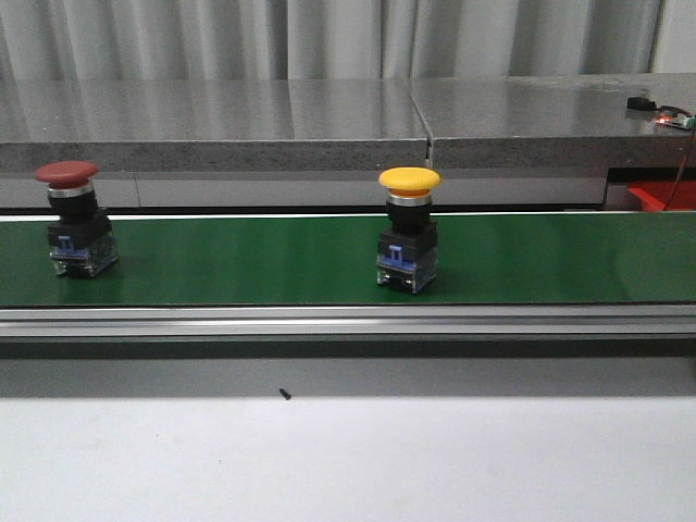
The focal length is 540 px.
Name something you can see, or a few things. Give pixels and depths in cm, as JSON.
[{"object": "white curtain", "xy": [41, 40], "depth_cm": 126.8}, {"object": "red tray", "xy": [658, 194], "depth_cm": 65.7}, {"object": "small green circuit board", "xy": [667, 113], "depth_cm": 66.4}]
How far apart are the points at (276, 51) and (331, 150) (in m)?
0.704
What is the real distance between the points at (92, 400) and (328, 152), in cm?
39.4
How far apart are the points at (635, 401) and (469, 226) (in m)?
0.176
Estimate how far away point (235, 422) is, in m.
0.339
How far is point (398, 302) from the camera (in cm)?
34.0
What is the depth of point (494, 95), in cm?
125.2
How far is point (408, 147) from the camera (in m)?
0.637
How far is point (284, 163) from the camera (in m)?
0.656
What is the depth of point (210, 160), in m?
0.654
